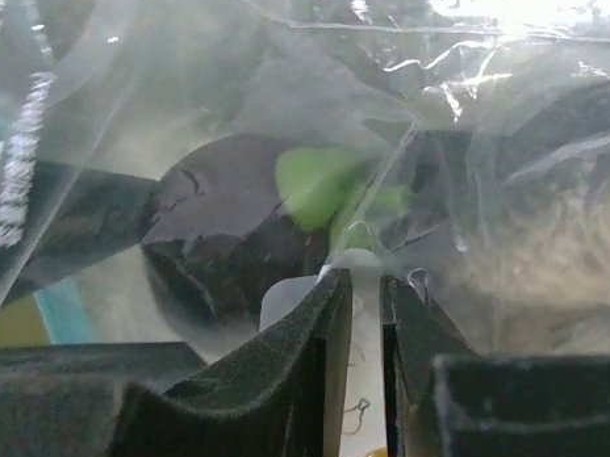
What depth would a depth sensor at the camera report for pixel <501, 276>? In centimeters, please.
Roughly 14.4 centimetres.

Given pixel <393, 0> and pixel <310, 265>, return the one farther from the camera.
Pixel <310, 265>.

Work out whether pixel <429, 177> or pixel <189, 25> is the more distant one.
Pixel <189, 25>.

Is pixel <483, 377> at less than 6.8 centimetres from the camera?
Yes.

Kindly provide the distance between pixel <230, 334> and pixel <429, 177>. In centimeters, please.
Roughly 7.1 centimetres.

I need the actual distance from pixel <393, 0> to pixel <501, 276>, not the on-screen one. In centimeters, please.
Roughly 7.6 centimetres.

